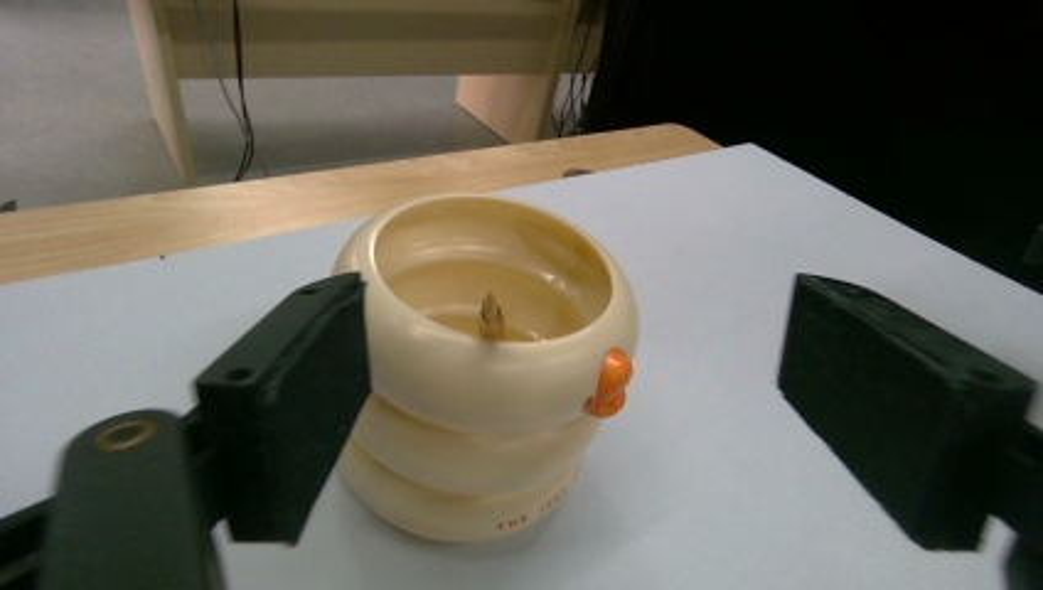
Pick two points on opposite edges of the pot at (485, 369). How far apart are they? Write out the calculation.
Real size ~ 12.4 cm
Edge pixels: (484, 196), (493, 536)
Apparent size = sqrt((493 - 484)**2 + (536 - 196)**2) = 340 px
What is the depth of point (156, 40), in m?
1.219
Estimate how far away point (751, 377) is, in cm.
30.8
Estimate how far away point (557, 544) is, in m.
0.208
